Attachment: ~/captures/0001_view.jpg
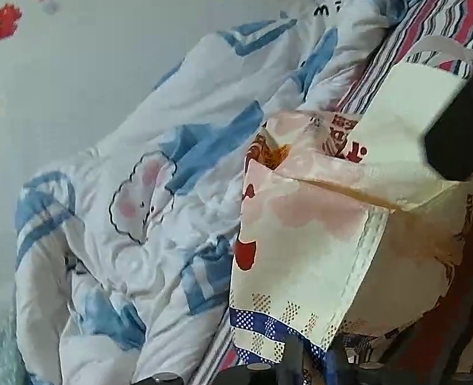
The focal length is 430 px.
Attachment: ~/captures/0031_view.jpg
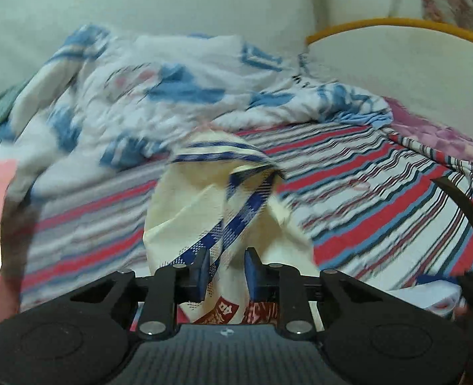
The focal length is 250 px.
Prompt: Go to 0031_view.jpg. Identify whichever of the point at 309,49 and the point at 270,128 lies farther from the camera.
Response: The point at 309,49

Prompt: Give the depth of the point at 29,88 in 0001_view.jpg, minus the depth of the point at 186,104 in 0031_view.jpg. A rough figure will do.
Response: 0.7 m

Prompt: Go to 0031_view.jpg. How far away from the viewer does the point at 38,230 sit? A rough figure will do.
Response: Around 0.4 m

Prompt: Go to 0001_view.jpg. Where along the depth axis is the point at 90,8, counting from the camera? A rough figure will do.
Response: Around 1.4 m

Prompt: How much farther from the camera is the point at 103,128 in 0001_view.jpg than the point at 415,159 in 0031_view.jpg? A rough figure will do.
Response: 0.9 m

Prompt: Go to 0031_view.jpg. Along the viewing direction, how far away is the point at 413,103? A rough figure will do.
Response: Around 0.8 m

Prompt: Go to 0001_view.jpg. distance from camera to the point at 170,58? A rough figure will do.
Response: Around 1.4 m

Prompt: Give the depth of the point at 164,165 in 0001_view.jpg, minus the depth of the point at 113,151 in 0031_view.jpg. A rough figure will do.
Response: 0.3 m

